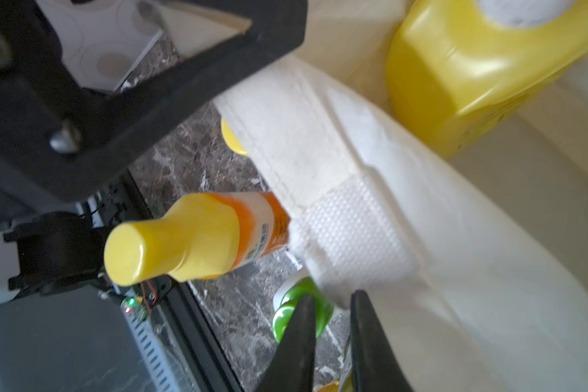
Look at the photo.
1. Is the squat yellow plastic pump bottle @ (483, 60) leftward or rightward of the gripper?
Right
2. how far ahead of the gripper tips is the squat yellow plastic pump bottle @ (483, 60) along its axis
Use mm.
53 mm
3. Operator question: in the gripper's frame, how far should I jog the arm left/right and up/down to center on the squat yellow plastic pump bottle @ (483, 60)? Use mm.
Right: 63 mm, up: 74 mm
